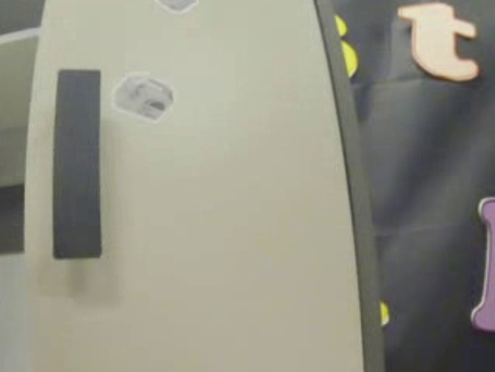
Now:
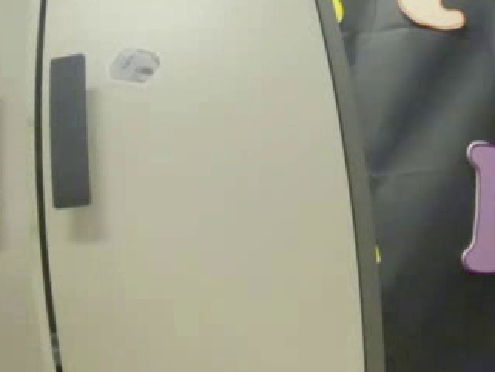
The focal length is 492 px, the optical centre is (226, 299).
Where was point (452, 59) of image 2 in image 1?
[465, 111]
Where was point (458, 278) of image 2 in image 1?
[467, 338]
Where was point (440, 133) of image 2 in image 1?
[451, 189]
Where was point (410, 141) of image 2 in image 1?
[422, 197]
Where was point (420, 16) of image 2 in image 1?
[433, 66]
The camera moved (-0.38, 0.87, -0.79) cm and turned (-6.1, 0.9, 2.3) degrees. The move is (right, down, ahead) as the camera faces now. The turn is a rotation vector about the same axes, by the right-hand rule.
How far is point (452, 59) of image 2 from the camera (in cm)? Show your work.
Match in image 1: (465, 111)
Lens distortion: too large to triangulate
Depth by eye: about 86.9 cm
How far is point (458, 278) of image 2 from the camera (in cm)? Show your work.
Match in image 1: (467, 338)
Lens distortion: too large to triangulate
Depth by eye: about 89.8 cm
